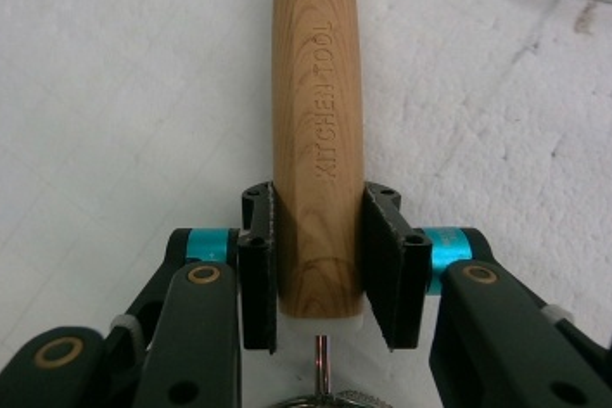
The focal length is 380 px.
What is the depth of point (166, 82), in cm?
12.2
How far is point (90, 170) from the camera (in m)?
0.12
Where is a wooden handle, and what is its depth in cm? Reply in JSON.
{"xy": [317, 101], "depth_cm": 8.9}
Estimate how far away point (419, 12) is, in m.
0.12
